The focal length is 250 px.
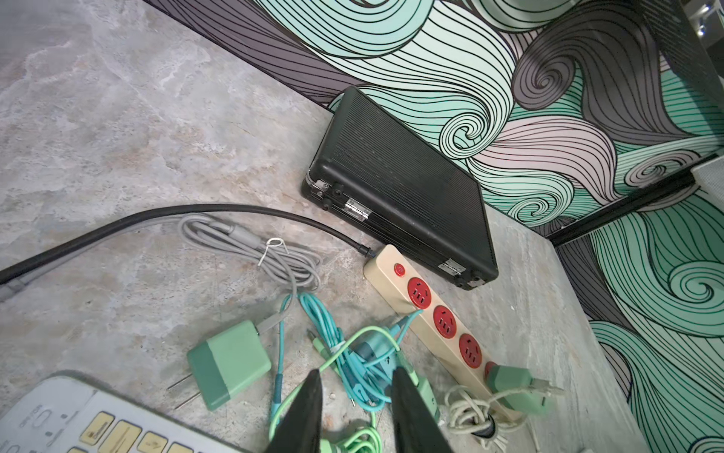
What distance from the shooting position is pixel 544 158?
1.899 feet

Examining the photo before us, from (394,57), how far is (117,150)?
0.40 meters

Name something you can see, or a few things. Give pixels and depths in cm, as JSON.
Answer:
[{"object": "green charger", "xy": [514, 382], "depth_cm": 26.7}, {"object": "beige power strip", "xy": [431, 310], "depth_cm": 30.7}]

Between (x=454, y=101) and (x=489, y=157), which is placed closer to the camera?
(x=454, y=101)

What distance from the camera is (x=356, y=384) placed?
211 mm

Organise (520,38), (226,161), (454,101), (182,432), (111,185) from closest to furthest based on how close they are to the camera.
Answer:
(182,432)
(111,185)
(226,161)
(520,38)
(454,101)

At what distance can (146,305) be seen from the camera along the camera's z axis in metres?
0.19

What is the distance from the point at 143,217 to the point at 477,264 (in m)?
0.38

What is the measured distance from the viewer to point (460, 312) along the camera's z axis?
378 millimetres

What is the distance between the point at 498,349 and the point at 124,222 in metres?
0.47

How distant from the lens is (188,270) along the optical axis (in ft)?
0.71

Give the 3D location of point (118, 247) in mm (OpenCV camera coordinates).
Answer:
(-189, 12, 200)

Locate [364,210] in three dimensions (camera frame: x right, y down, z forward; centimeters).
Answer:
(0.9, -2.4, 30.9)

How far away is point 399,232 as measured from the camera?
0.33m

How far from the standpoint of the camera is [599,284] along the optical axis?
2.161 feet

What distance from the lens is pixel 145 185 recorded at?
0.762 feet

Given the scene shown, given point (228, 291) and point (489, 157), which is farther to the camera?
point (489, 157)

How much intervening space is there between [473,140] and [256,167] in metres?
0.46
